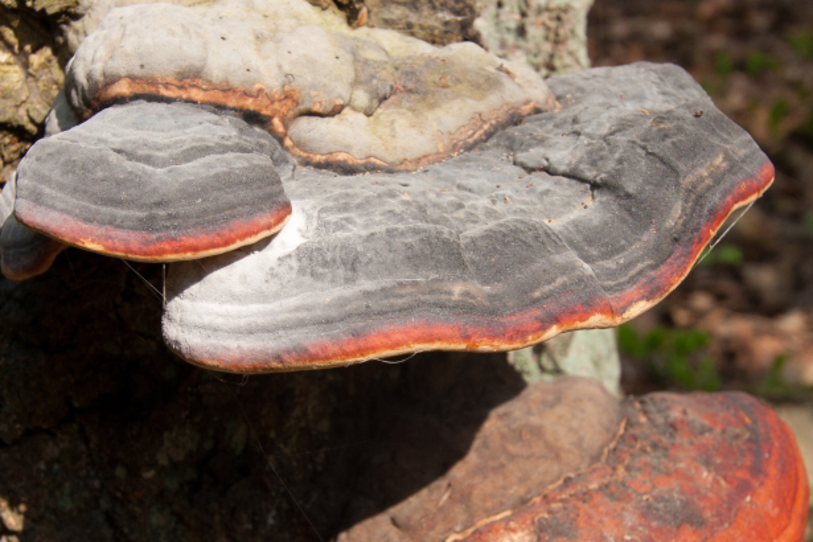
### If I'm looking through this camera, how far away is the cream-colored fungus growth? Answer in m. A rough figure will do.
0.31 meters

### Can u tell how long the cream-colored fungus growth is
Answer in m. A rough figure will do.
0.14 meters

